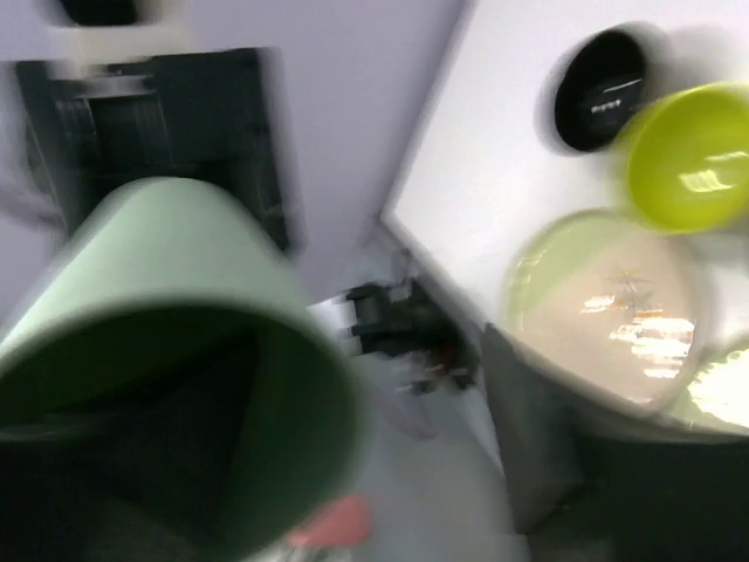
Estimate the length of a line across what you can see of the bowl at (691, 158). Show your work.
True size: about 11.0 cm
Edge pixels: (682, 91), (682, 233)
Apparent size = 233 - 91 = 142 px
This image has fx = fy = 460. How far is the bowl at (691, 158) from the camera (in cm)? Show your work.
Distance from the camera = focal length * true size / apparent size = 460 * 11.0 / 142 = 35.6 cm
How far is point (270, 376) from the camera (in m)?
0.133
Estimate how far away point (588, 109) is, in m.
0.456
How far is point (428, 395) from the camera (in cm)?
66.4
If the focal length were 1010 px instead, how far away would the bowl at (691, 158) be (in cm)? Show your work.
Distance from the camera = focal length * true size / apparent size = 1010 * 11.0 / 142 = 78.2 cm
